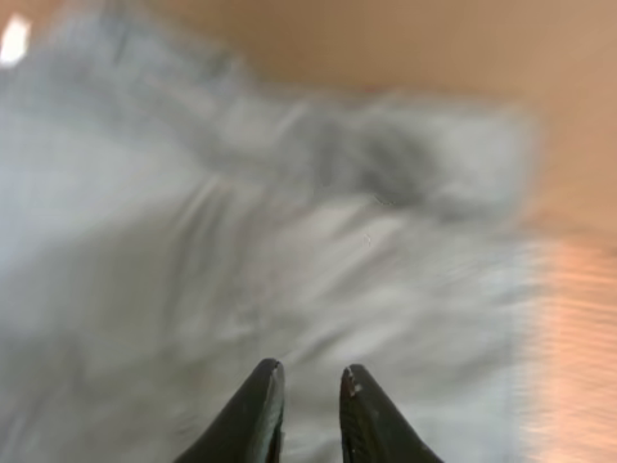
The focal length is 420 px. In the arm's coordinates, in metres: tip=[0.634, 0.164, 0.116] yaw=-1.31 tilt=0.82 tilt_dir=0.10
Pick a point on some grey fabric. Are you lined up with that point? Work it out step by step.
Grey fabric: pixel (161, 259)
Going straight down, the gripper lands at: (270, 381)
Gap right in the image ≈ -0.062 m
Gap up in the image ≈ 0.062 m
Image right, in the arm's axes = (cos(yaw), sin(yaw)) = (cos(-1.31), sin(-1.31)) = (0.258, -0.966)
Image up, in the arm's axes = (-sin(yaw), cos(yaw)) = (0.966, 0.258)
Move = gap right × image right + gap up × image up = -0.062 × (0.258, -0.966) + 0.062 × (0.966, 0.258) = (0.044, 0.076) m
Goal = tip + move = (0.634, 0.164) + (0.044, 0.076) = (0.678, 0.240) m
Distance to move = √(0.044² + 0.076²) = 0.088 m
Lined up (within 0.02 m)? 0.088 ≥ 0.02, so no
